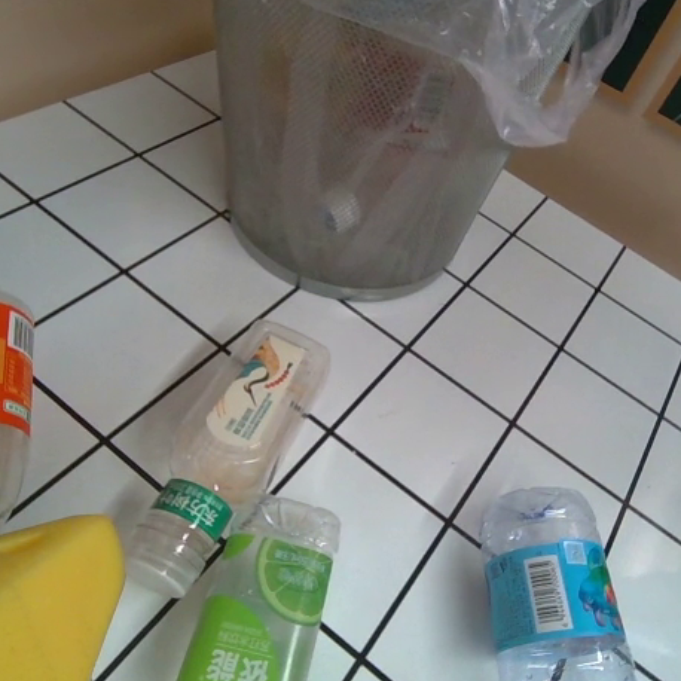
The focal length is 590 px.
Does moving the blue bottle seen at (553, 589) rightward, as the camera sees it, eat into the gap between it and the beige bottle seen at (249, 418)?
=> no
Which direction, left or right from the camera's perspective, does the blue bottle seen at (553, 589) travel if someone pushes it directly toward the beige bottle seen at (249, 418)?
=> left
